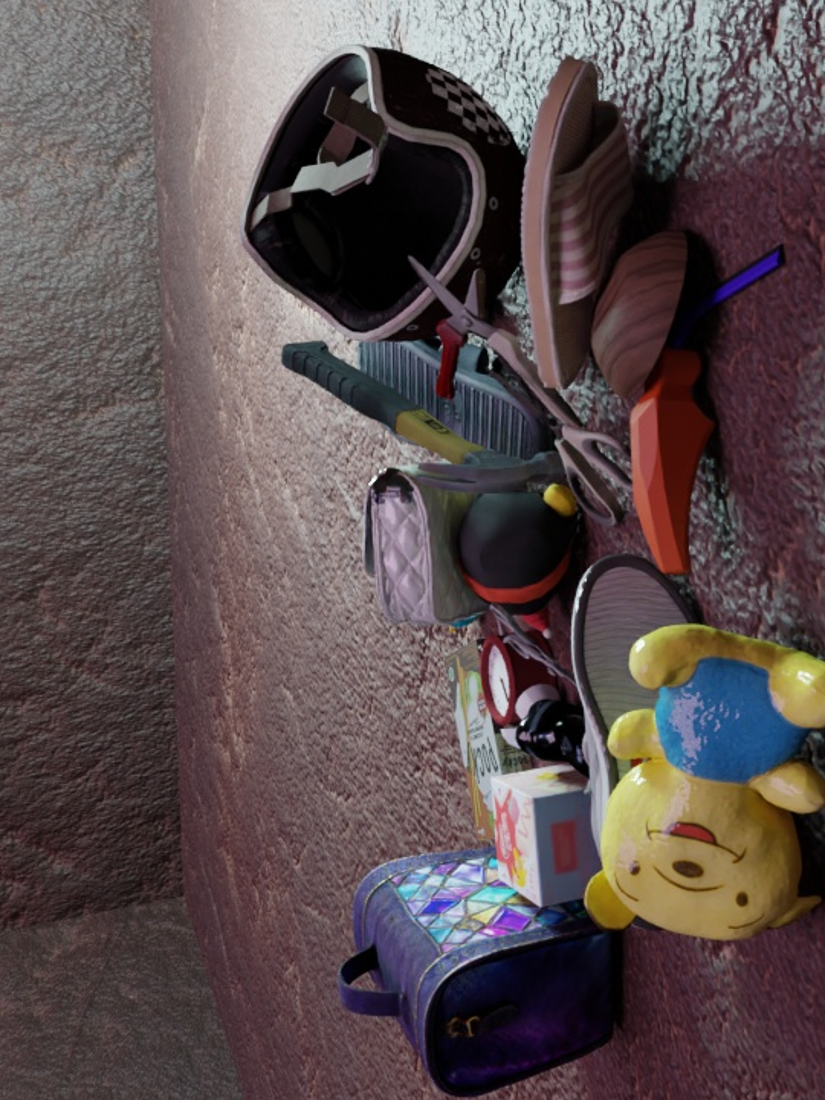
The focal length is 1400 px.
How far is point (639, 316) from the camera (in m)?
0.936
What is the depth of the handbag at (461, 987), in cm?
120.8
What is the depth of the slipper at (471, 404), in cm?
127.3
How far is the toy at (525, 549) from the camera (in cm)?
117.4
